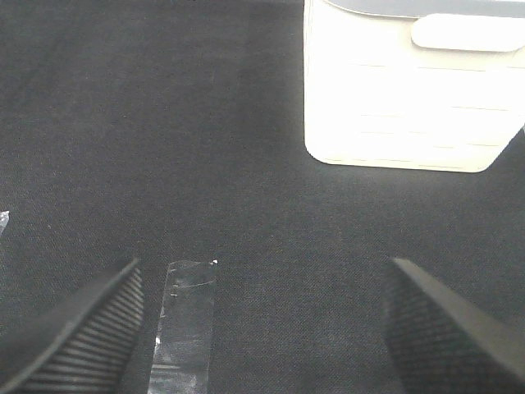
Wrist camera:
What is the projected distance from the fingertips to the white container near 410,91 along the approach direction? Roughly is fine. 0.28 m
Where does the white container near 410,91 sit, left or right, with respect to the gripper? Right
